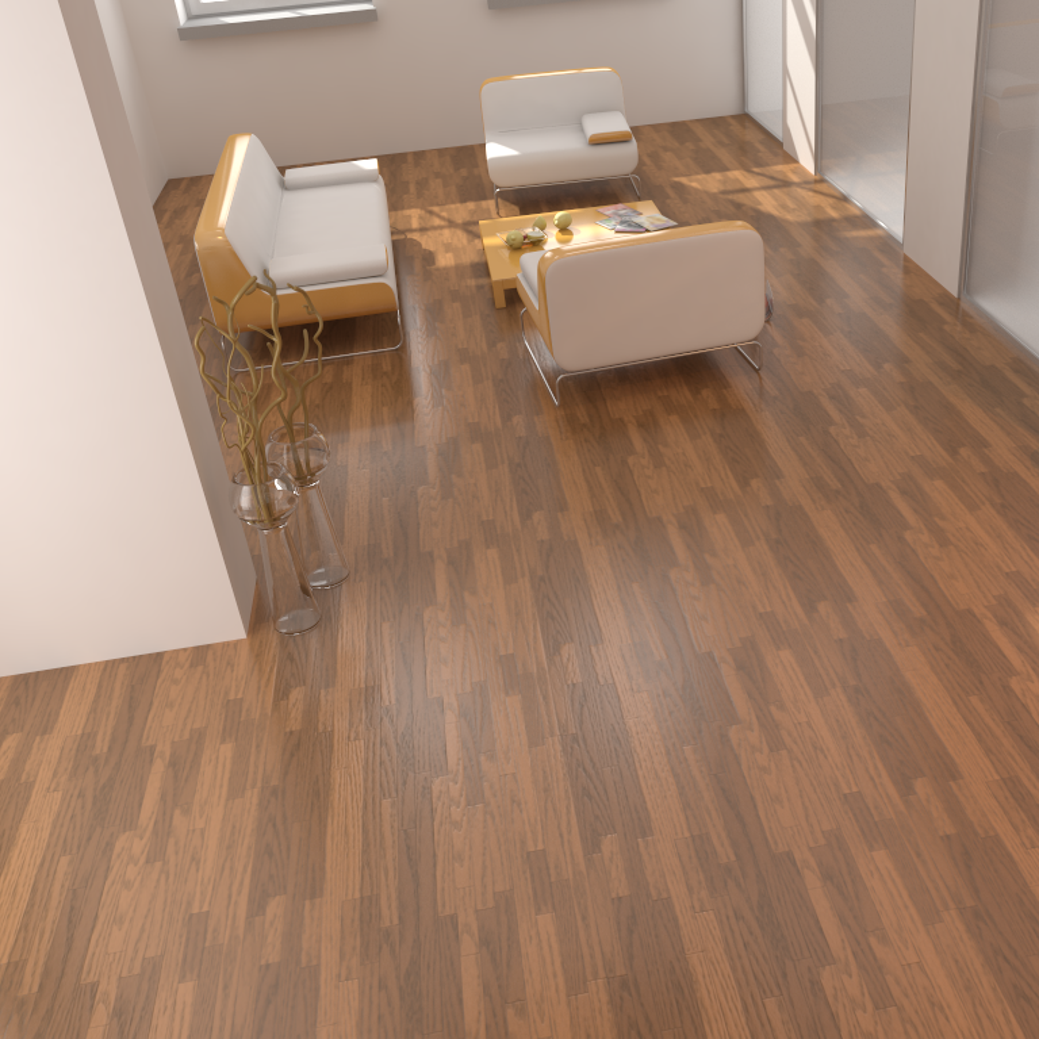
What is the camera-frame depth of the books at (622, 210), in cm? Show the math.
Edges: (600, 213), (641, 212)
True span parallel to the image plane ≈ 23.5 cm
Span in pixels = √((641 − 600)² + (213 − 212)²) = 41 px
Focal length ≈ 1200 px
Depth = focal length × true span ÷ span in pixels = 1200 × 23.5 ÷ 41 = 687.8 cm
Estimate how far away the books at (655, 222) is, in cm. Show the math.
Edges: (632, 221), (677, 225)
True span parallel to the image plane ≈ 24.6 cm
Span in pixels = √((677 − 632)² + (225 − 221)²) = 45 px
Depth = focal length × true span ÷ span in pixels = 1200 × 24.6 ÷ 45 = 656.0 cm
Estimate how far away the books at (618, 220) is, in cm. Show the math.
Edges: (597, 223), (640, 223)
True span parallel to the image plane ≈ 24.0 cm
Span in pixels = 640 − 597 = 43 px
Depth = focal length × true span ÷ span in pixels = 1200 × 24.0 ÷ 43 = 669.8 cm
